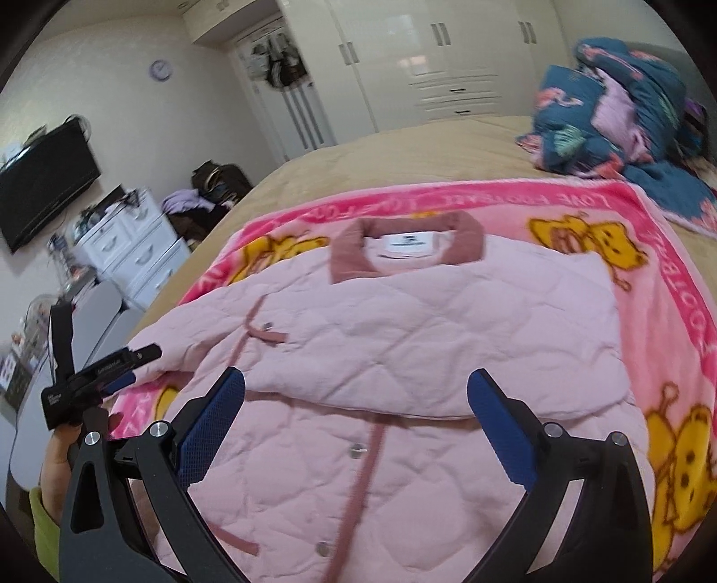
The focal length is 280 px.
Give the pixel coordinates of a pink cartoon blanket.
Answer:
(663, 268)

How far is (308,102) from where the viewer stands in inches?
98.68

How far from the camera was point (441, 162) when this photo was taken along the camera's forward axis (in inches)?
30.36

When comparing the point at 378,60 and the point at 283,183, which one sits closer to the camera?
the point at 283,183

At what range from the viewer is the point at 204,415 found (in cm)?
7.6

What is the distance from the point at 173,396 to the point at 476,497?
43.2 cm

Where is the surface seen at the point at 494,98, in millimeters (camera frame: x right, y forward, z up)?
(1184, 1701, 1681)

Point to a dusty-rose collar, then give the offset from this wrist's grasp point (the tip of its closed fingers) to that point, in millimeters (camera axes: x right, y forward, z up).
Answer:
[409,225], offset (90, 326, 154)

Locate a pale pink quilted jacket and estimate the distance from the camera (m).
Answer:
[430,341], 0.243 m

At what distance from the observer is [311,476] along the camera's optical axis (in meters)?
0.21

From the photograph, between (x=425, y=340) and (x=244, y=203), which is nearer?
(x=425, y=340)

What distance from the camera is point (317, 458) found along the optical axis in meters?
0.22

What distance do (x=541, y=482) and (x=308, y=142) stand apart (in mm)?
3449

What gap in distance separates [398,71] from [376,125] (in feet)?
1.84

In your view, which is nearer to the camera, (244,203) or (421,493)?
(421,493)

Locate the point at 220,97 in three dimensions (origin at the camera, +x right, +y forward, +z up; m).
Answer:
(-1.429, 2.079, 2.069)

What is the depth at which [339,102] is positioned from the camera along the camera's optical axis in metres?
2.01

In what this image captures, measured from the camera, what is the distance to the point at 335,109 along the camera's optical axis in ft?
6.74

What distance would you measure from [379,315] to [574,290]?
0.705 feet

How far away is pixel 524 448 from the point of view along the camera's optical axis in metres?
0.06
